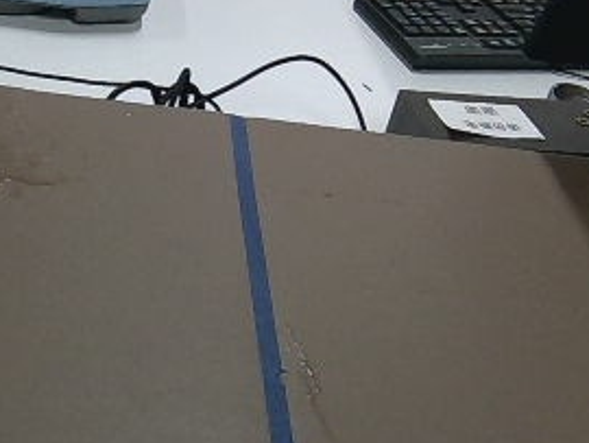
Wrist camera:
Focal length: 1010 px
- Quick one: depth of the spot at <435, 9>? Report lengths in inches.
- 42.2 in
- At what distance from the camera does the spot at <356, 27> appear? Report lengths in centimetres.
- 103.4 cm
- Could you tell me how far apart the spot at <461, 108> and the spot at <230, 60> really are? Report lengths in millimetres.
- 232 mm
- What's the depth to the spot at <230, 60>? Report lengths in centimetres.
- 91.4 cm
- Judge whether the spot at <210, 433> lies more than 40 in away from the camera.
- No
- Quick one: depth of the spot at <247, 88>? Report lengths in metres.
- 0.881 m
